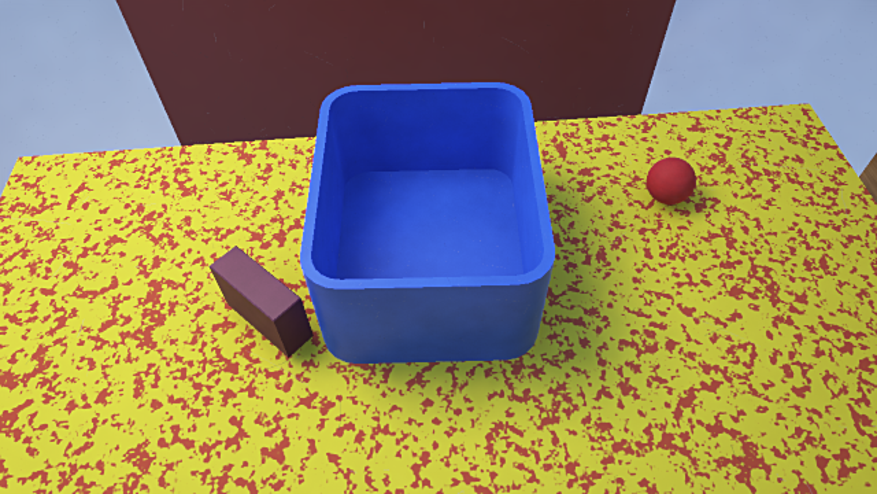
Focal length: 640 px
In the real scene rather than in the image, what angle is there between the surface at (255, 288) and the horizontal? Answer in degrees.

about 0 deg

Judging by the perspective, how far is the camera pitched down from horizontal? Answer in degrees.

about 52 deg

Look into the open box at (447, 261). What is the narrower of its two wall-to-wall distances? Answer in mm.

about 146mm

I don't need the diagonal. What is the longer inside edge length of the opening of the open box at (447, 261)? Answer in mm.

about 178mm

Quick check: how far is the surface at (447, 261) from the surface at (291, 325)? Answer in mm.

about 134mm

